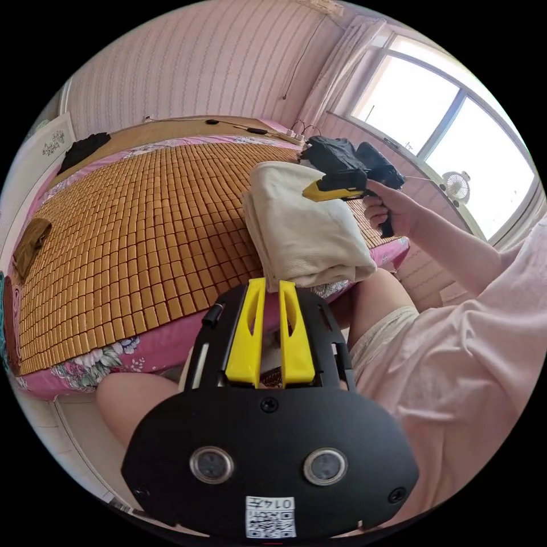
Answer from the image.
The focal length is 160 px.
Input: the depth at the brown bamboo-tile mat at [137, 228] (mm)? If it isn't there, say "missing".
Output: About 303 mm
